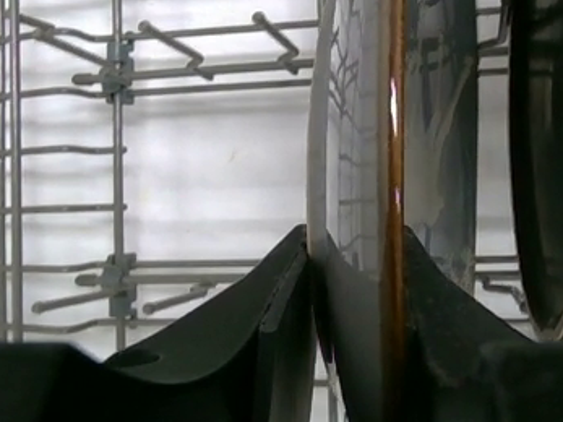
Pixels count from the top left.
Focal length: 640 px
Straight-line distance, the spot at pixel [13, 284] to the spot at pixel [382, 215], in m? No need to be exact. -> 0.30 metres
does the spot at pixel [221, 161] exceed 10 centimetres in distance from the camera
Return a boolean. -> true
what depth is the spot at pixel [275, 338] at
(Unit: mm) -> 94 millimetres
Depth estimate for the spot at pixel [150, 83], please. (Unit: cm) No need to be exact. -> 34 centimetres
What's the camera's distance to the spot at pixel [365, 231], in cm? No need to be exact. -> 10 centimetres
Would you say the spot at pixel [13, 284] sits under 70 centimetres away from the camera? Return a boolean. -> true
